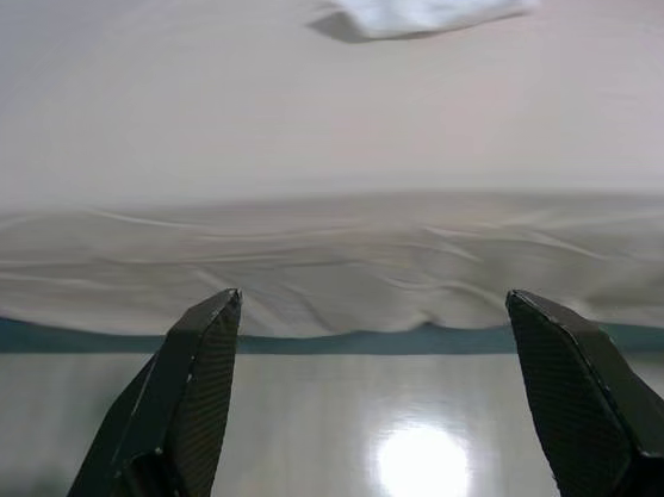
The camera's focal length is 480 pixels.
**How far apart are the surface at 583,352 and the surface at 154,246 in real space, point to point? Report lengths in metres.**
0.304

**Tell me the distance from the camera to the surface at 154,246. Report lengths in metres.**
0.335

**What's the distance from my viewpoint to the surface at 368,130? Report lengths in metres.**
0.338

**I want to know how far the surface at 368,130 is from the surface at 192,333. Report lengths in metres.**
0.275

